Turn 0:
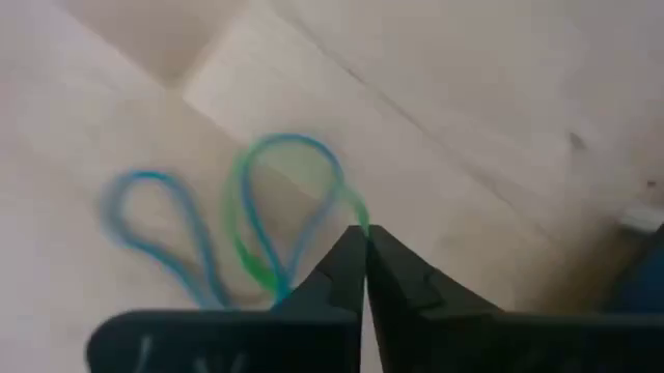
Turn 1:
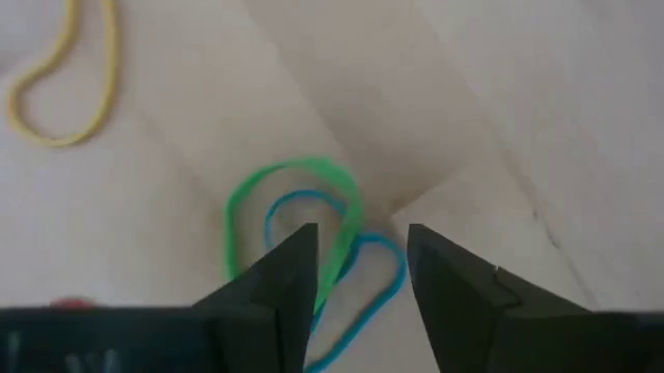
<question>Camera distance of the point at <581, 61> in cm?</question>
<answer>~11.5cm</answer>
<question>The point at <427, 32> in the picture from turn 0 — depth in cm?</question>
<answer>~12.5cm</answer>
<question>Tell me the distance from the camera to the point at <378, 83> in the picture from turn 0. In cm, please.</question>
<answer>~12.6cm</answer>
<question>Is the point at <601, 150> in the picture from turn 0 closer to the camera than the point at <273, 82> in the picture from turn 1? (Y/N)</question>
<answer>N</answer>
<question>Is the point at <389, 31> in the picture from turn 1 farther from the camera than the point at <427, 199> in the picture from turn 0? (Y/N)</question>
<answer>N</answer>
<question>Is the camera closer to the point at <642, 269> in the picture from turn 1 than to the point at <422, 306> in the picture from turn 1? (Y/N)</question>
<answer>N</answer>
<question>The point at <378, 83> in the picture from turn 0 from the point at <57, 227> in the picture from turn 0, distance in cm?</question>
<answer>~13.0cm</answer>
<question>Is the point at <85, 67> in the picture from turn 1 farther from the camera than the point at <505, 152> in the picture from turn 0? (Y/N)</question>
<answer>N</answer>
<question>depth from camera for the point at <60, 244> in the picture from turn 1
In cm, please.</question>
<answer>~12.1cm</answer>
